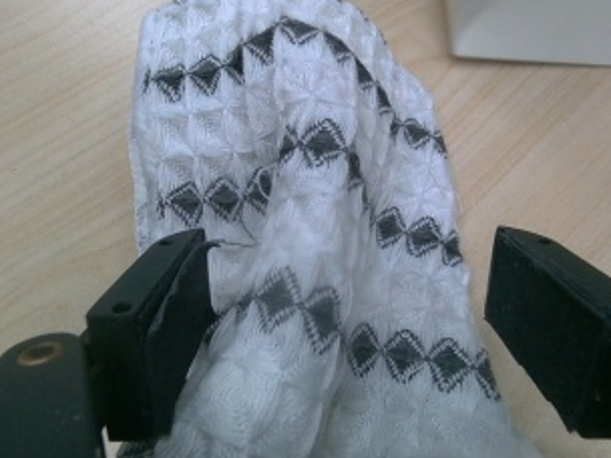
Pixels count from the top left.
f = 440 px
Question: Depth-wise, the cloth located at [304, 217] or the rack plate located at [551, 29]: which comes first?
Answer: the cloth

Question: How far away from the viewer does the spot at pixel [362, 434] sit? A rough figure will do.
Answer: 9 cm

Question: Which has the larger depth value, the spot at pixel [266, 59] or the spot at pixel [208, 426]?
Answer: the spot at pixel [266, 59]

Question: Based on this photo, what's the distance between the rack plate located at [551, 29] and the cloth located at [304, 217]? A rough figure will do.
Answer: 16 cm

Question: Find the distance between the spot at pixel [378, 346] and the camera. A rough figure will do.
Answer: 11 cm

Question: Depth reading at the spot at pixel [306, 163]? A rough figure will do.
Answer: 10 cm

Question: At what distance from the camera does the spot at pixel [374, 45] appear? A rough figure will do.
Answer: 13 cm

